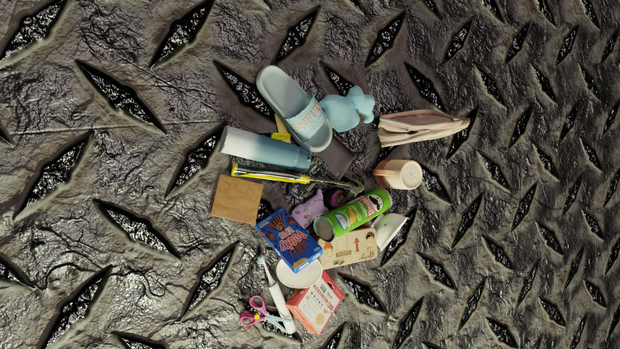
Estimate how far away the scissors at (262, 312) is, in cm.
109.1
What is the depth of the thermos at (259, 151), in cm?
104.5
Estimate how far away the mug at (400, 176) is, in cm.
121.7
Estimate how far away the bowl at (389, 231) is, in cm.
122.7
